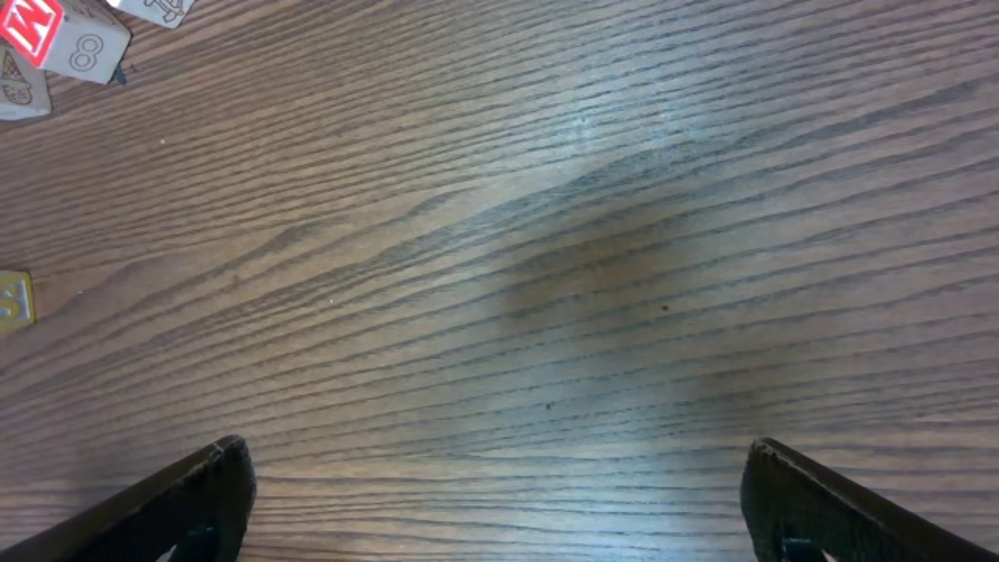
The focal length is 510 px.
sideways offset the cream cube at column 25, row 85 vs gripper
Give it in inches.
It comes to 9.5 inches to the left.
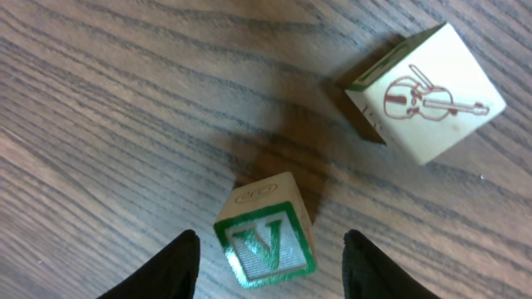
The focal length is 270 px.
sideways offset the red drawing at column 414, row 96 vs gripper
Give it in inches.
It comes to 1.7 inches to the right.
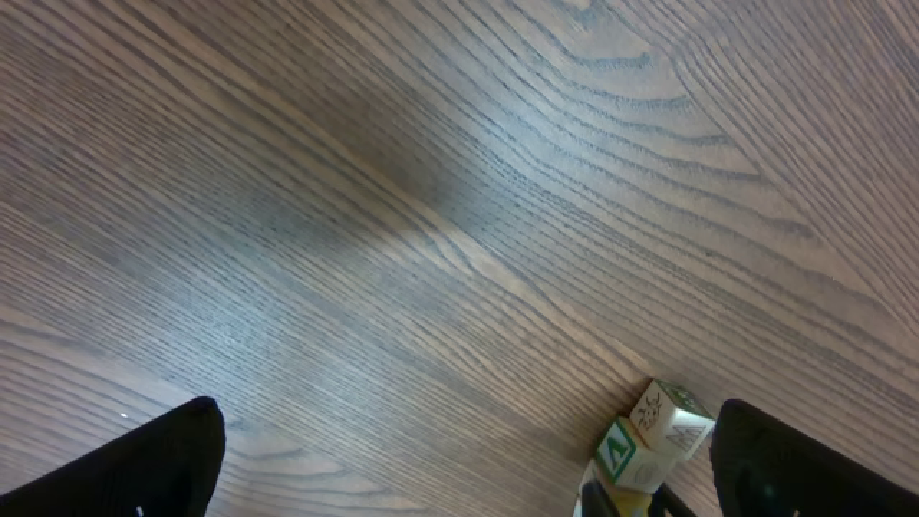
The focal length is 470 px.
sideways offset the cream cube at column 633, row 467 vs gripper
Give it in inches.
It comes to 4.0 inches to the right.
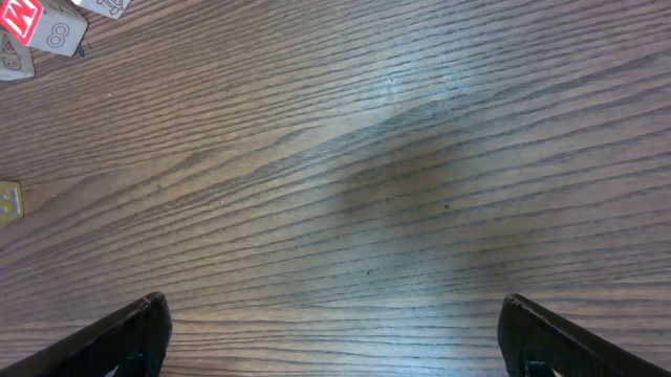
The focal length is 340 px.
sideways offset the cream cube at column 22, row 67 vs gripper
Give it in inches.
It comes to 9.3 inches to the left.
